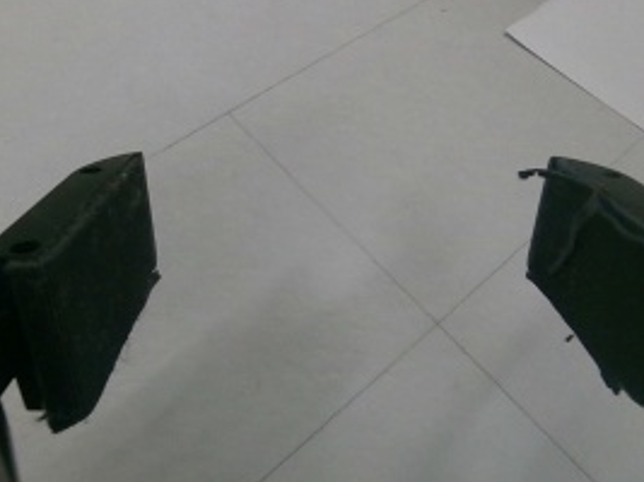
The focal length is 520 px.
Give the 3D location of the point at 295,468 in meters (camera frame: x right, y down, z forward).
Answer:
(-0.006, 0.050, 0.115)

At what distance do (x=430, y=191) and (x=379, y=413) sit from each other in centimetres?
6.6

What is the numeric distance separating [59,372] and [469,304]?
0.100 metres

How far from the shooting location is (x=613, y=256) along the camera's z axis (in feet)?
0.272

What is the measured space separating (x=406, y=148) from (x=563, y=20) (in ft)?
0.295

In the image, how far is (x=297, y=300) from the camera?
13.4 centimetres

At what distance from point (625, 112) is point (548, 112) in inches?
1.03

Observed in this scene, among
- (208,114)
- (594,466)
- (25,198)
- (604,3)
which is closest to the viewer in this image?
(594,466)

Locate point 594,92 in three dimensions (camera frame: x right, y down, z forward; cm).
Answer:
(9.2, -5.0, 17.8)

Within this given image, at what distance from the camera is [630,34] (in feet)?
0.634

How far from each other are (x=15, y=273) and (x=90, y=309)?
0.015m

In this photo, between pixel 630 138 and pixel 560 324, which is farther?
pixel 630 138

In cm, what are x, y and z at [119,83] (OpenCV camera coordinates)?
(-6.6, -5.2, 16.7)

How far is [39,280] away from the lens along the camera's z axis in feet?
0.218

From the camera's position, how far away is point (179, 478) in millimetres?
112

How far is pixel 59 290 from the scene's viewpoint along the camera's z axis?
70 millimetres

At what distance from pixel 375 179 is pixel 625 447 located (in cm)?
9.2

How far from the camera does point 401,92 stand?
17.3 centimetres

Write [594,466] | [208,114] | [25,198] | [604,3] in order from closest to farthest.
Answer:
[594,466], [25,198], [208,114], [604,3]

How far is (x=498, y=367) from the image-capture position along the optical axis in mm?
129

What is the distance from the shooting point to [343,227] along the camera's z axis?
0.146m

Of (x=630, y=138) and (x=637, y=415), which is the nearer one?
(x=637, y=415)

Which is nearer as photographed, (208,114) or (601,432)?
(601,432)
